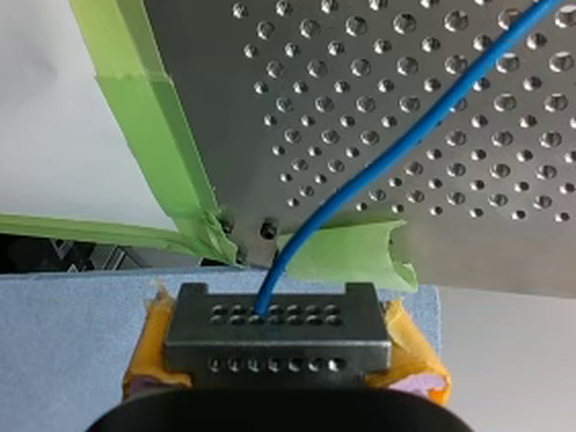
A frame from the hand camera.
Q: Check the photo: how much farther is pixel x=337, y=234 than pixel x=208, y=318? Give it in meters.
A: 0.251 m
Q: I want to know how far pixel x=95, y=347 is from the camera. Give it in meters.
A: 0.483 m
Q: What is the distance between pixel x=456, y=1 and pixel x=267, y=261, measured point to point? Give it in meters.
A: 0.213 m
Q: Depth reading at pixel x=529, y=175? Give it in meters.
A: 0.299 m
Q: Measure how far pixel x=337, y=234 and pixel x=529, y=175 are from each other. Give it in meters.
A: 0.112 m
